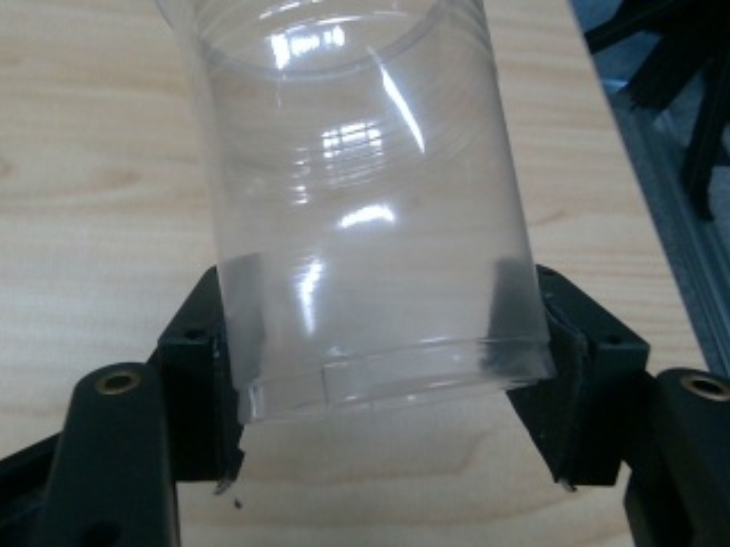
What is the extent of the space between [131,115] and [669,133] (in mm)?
1357

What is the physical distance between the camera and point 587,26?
1.43 m

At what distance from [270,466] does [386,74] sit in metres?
0.12

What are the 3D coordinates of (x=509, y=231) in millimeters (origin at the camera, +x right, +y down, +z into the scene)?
(22, -7, 78)

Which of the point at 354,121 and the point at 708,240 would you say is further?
the point at 708,240

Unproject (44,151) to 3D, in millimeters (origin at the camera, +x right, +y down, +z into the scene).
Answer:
(-132, -50, 194)

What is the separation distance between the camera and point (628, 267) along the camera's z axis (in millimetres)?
215

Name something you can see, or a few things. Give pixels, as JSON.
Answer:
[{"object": "clear plastic cup", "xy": [363, 194]}]

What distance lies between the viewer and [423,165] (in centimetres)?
7.4

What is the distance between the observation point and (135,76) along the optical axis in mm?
224

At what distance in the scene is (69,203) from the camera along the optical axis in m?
0.18

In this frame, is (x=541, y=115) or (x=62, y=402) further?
(x=541, y=115)

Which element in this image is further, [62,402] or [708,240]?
[708,240]

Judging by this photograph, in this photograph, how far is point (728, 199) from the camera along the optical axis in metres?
1.16

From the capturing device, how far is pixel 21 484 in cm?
5.9

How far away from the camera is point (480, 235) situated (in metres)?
0.08
